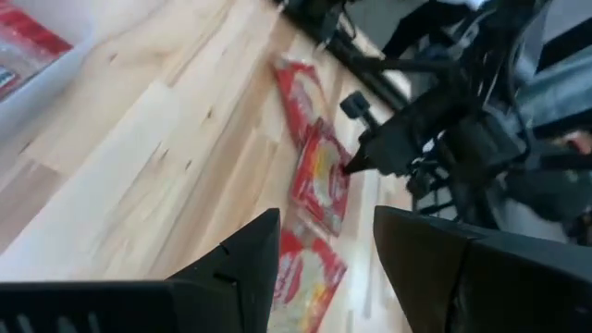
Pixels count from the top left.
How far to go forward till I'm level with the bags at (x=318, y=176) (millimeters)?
339 mm
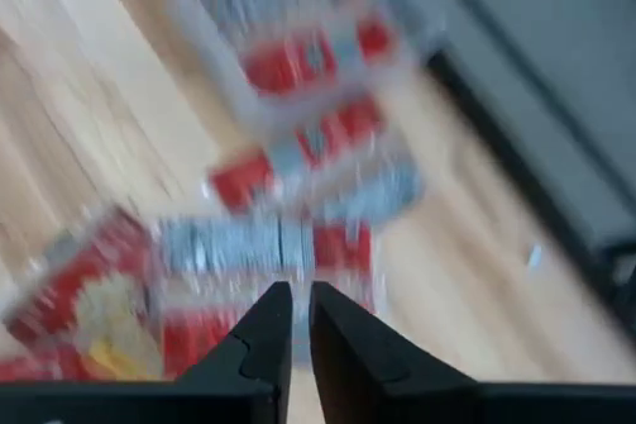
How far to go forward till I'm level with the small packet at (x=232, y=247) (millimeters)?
182 mm
